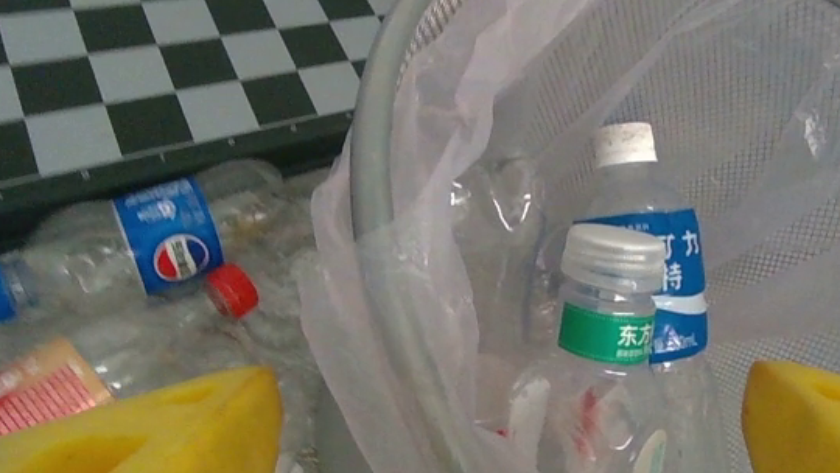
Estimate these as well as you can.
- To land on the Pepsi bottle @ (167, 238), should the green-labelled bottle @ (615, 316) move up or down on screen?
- Up.
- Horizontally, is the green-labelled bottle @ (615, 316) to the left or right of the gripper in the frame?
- Right.
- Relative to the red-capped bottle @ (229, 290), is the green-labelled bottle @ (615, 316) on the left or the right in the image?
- Right.
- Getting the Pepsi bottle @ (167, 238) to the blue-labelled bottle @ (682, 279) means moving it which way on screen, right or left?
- Right.
